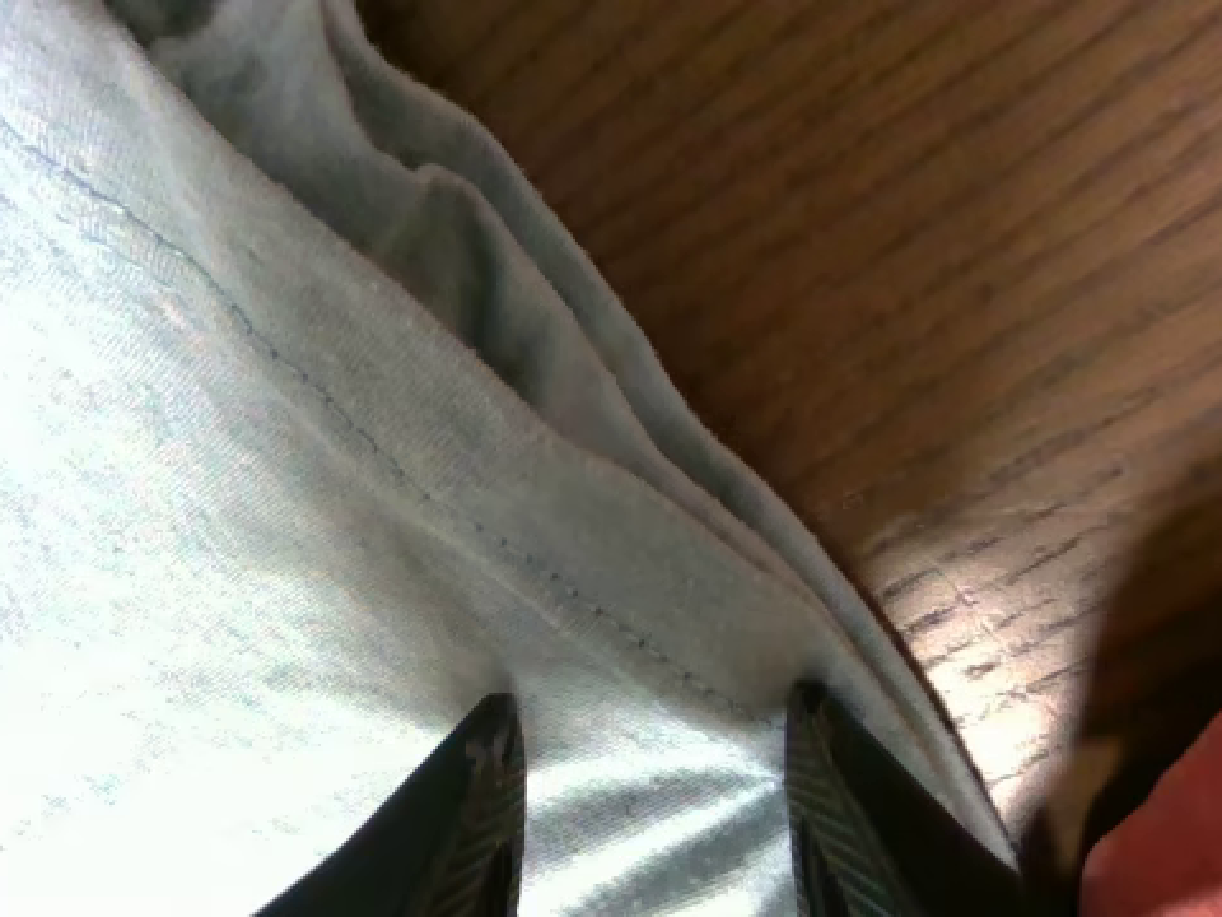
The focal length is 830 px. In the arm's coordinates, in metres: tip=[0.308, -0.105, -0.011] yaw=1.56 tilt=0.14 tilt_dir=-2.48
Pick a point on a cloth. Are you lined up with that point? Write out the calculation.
Cloth: at (294, 485)
Going straight down, the gripper lands at: (651, 751)
Error right in the image ≈ -0.038 m
Error up in the image ≈ 0.032 m
Image right, in the arm's axes = (cos(yaw), sin(yaw)) = (cos(1.56), sin(1.56)) = (0.011, 1.000)
Image up, in the arm's axes = (-sin(yaw), cos(yaw)) = (-1.000, 0.011)
Move = error right × image right + error up × image up = -0.038 × (0.011, 1.000) + 0.032 × (-1.000, 0.011) = (-0.032, -0.038) m
New position = tip + move = (0.308, -0.105) + (-0.032, -0.038) = (0.276, -0.143) m
Length of the move = √((-0.032)² + (-0.038)²) = 0.050 m
Lined up (within 0.02 m)? 0.050 ≥ 0.02, so no
